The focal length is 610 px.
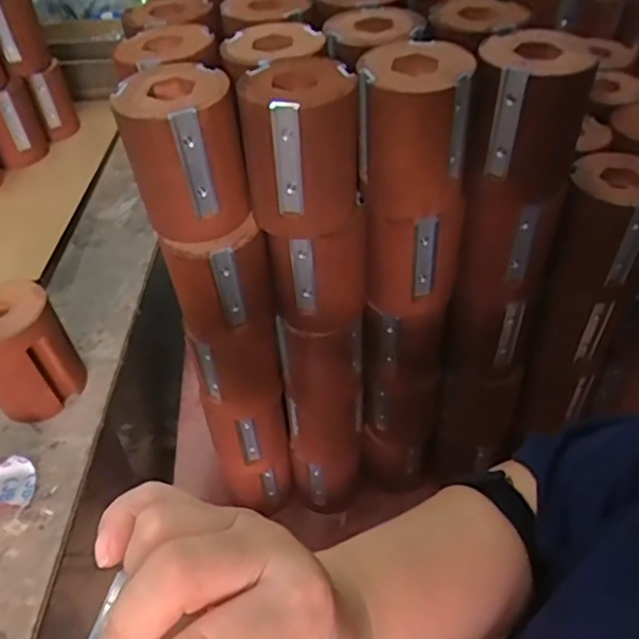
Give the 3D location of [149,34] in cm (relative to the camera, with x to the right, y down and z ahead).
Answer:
(-13.4, -22.4, 47.8)

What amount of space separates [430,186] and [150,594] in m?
0.345

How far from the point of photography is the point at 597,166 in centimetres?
48.9

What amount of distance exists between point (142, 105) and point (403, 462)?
0.476 metres

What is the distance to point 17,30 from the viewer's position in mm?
803

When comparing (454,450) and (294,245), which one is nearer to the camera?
(294,245)

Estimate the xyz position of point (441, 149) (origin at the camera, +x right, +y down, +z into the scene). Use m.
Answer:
(0.086, -0.119, 0.426)

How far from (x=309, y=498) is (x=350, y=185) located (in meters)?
0.407

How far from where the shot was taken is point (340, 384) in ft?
1.856

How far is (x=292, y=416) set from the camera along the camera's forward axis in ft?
2.036

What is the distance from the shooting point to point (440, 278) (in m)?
0.502

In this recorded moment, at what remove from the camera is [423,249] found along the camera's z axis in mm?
472

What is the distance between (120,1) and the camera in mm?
1301

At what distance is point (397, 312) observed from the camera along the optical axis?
0.522m

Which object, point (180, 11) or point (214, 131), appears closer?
point (214, 131)

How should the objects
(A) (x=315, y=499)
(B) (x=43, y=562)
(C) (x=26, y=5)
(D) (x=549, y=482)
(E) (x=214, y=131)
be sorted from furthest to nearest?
(C) (x=26, y=5)
(A) (x=315, y=499)
(B) (x=43, y=562)
(E) (x=214, y=131)
(D) (x=549, y=482)

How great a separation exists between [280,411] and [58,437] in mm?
205

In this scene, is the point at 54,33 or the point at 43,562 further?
the point at 54,33

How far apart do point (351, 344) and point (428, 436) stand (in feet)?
0.594

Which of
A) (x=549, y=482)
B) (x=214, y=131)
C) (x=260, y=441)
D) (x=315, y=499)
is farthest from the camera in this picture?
(x=315, y=499)

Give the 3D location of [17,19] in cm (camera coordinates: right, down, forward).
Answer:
(-39.5, -39.2, 79.5)

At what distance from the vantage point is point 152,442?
4.195ft

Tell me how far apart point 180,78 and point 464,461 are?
0.522 m
